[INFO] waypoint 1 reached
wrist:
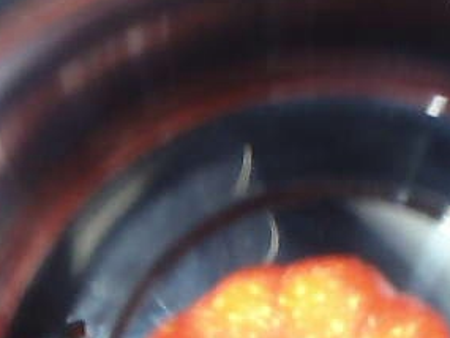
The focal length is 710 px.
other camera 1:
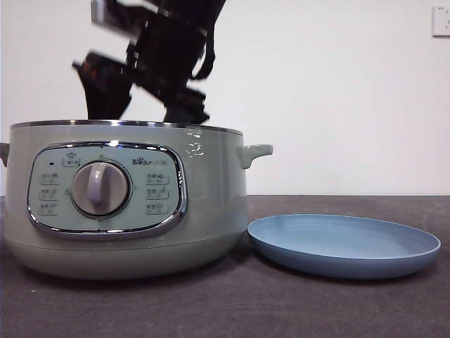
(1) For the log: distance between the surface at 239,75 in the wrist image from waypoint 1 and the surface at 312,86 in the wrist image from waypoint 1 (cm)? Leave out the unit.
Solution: 2.0
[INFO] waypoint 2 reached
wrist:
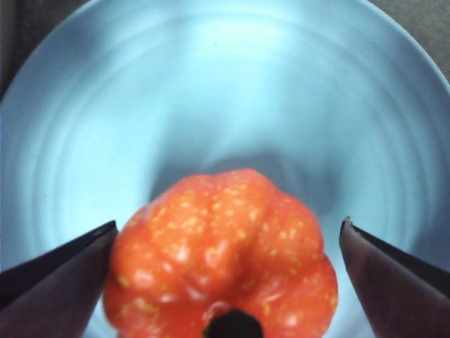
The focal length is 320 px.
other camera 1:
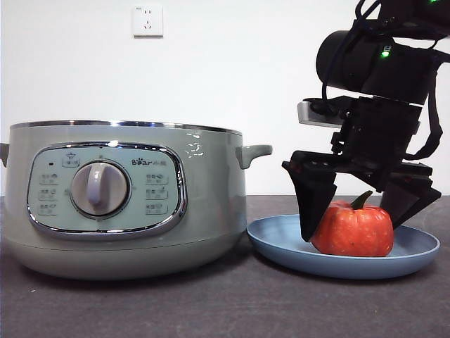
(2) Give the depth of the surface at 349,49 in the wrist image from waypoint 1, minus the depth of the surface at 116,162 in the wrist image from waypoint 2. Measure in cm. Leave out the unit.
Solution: 3.4
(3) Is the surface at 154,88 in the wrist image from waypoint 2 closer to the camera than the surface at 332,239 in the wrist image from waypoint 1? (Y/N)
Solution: Y
